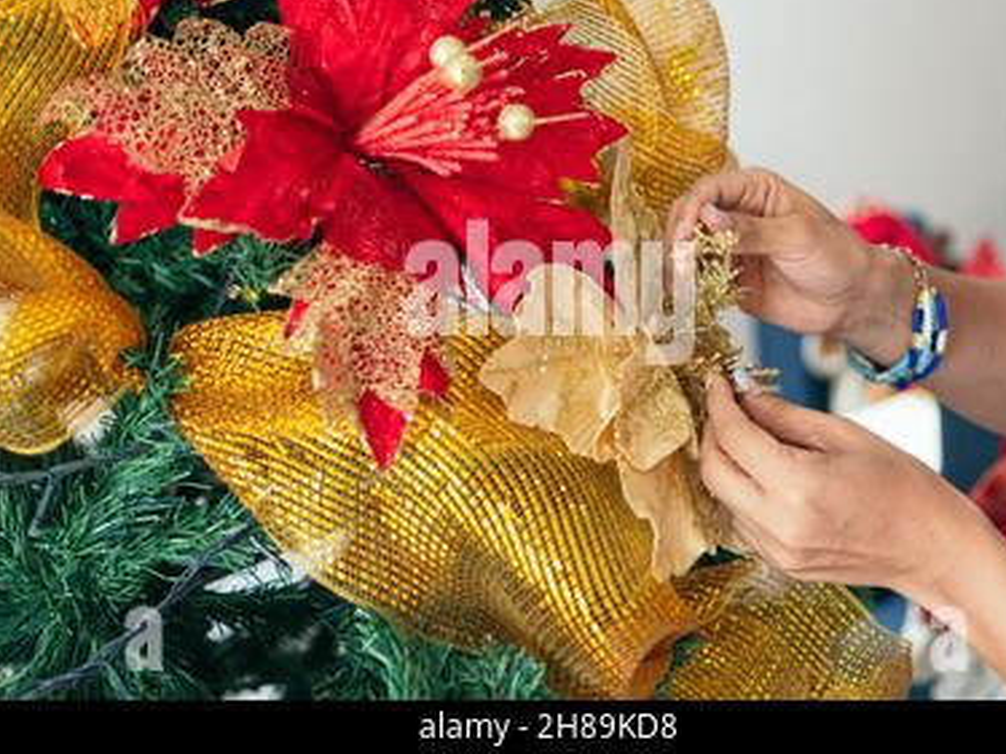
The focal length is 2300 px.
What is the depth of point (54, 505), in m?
0.968
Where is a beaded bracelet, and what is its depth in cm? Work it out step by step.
Position in the image: (921, 336)
Edges: (894, 385), (926, 266)
Size in the image = √((926 - 894)² + (385 - 266)²) = 123 px
Actual size ≈ 6.8 cm
Distance = focal length × actual size / size in the image = 2300 × 6.8 / 123 = 127.2 cm
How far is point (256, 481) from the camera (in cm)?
93.5
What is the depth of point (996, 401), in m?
1.340
